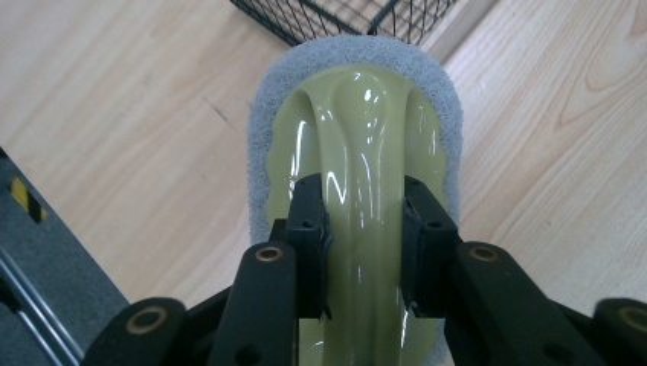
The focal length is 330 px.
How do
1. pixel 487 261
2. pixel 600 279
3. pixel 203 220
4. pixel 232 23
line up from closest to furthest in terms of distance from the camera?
pixel 487 261 → pixel 600 279 → pixel 203 220 → pixel 232 23

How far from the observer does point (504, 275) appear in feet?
0.212

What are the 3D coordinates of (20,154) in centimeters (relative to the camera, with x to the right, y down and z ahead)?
(-26.7, -2.5, 28.9)

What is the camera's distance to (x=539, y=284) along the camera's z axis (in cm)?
19.4

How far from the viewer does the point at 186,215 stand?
24.7 cm

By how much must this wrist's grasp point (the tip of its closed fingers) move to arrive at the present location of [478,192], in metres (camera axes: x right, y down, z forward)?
(0.088, -0.001, 0.095)

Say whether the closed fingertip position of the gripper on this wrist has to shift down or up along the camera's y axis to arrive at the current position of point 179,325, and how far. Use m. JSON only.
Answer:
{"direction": "down", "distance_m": 0.017}

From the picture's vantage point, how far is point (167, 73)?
0.272 meters

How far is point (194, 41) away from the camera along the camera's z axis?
0.272 metres

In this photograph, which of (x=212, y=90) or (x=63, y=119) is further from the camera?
(x=63, y=119)

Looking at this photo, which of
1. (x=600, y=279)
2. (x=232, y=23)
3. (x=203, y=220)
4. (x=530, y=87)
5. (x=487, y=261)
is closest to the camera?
(x=487, y=261)

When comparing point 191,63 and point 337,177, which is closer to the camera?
point 337,177

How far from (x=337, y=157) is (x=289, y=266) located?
33 mm

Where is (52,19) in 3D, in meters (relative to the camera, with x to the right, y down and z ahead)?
(-0.254, -0.154, 0.308)

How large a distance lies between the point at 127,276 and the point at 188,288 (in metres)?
0.053

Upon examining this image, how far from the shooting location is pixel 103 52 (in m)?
0.289

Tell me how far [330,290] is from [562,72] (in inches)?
8.60

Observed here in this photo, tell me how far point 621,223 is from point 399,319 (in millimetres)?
184

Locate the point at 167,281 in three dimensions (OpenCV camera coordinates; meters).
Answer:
(-0.115, 0.072, 0.242)

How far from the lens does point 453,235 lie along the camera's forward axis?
0.246ft

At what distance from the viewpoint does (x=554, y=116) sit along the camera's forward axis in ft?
0.679

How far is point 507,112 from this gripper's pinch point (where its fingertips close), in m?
0.157

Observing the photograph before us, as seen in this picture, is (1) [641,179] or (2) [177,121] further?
(2) [177,121]

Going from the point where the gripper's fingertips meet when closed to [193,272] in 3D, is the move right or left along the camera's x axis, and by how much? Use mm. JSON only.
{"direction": "left", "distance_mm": 104}

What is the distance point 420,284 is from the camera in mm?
79

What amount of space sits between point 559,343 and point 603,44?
0.240 meters

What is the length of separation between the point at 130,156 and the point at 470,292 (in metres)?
0.278
